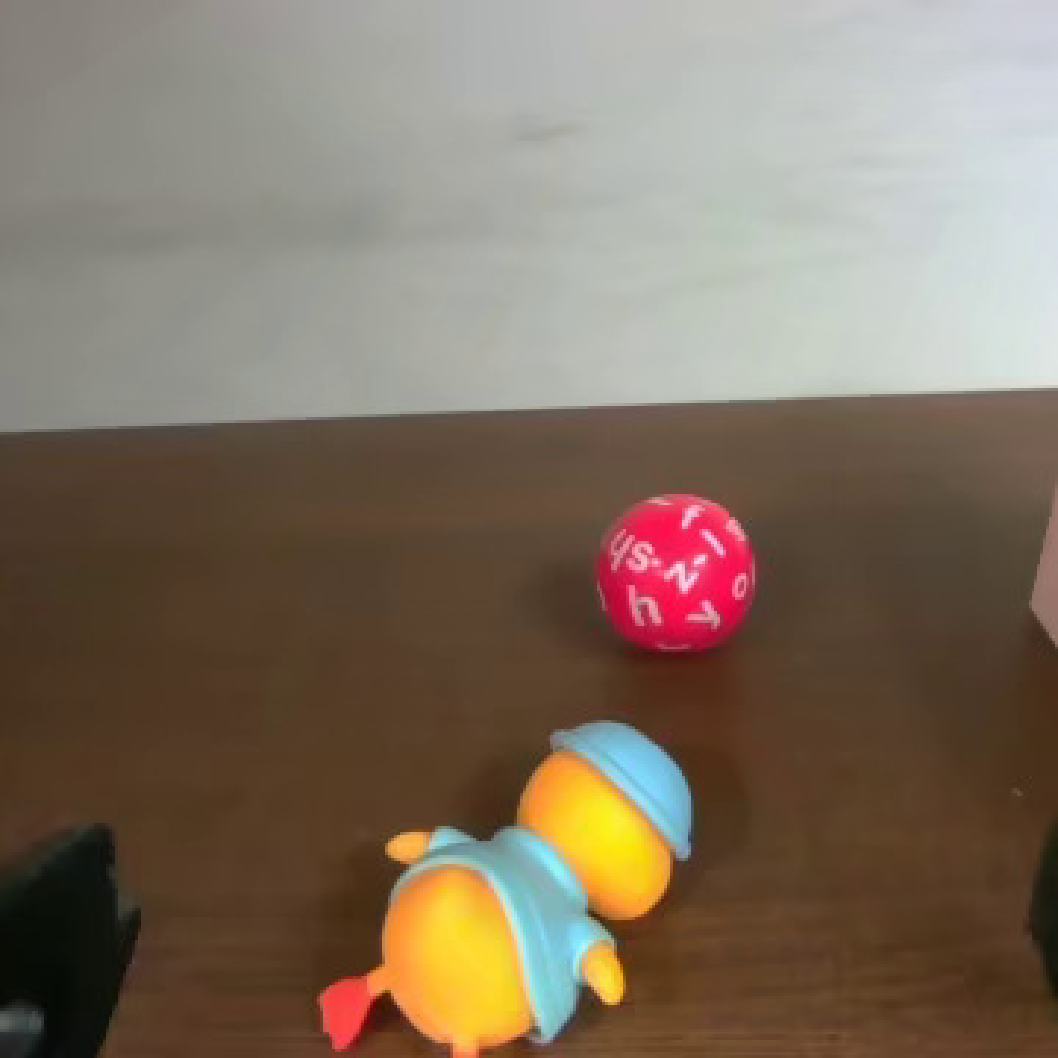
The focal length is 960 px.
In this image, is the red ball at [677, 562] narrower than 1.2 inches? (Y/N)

N

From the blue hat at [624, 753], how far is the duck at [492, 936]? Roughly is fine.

3 inches

